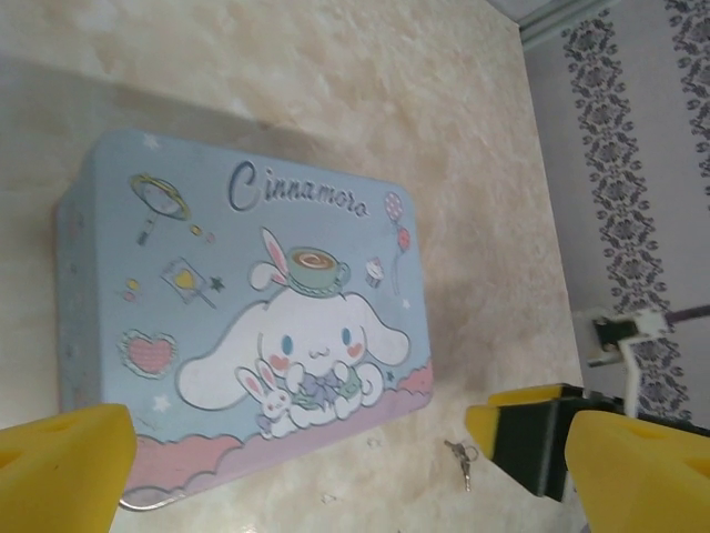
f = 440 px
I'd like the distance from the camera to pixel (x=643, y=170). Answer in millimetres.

About 624 millimetres.

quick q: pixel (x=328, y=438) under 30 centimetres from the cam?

Yes.

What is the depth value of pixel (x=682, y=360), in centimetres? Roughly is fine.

About 60 centimetres.

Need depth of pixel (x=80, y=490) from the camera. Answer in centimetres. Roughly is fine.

About 8 centimetres.

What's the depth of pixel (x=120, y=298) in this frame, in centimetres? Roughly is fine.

About 14 centimetres.

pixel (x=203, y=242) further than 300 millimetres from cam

No.

